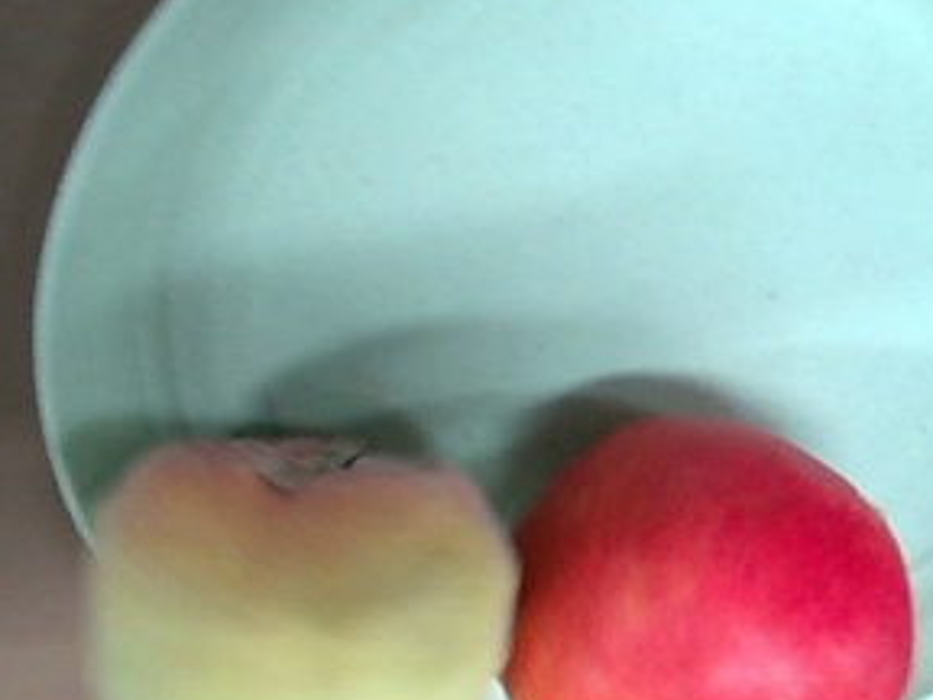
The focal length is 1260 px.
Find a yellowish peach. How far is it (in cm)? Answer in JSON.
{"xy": [293, 633], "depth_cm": 21.4}
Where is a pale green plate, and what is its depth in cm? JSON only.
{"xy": [711, 79], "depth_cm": 22.0}
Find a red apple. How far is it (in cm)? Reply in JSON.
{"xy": [711, 627], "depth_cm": 22.0}
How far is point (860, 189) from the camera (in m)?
0.234
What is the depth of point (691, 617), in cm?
22.1
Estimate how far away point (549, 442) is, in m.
0.267
